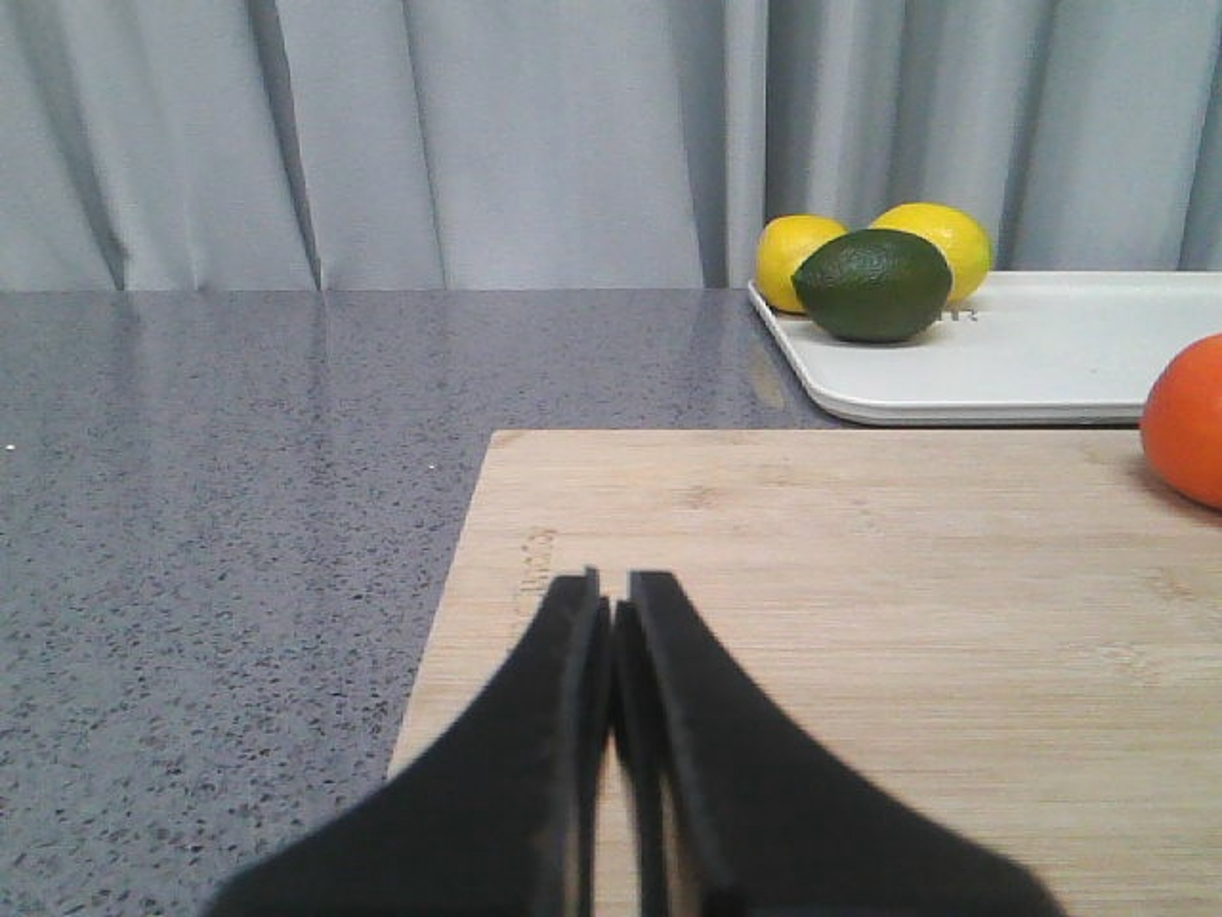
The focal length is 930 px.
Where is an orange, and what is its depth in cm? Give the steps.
Pixel: (1180, 419)
Endpoints: (1180, 352), (1180, 491)
Size in the image = 491 - 352 = 139 px
Actual size ≈ 5.0 cm
Depth = focal length · actual size / size in the image = 930 · 5.0 / 139 = 33.5 cm
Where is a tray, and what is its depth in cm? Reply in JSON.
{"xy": [1066, 348], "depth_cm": 53.4}
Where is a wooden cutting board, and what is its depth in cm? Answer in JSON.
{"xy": [982, 610], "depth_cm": 26.2}
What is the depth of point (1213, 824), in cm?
19.1
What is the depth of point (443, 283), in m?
0.688
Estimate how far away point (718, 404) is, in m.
0.462
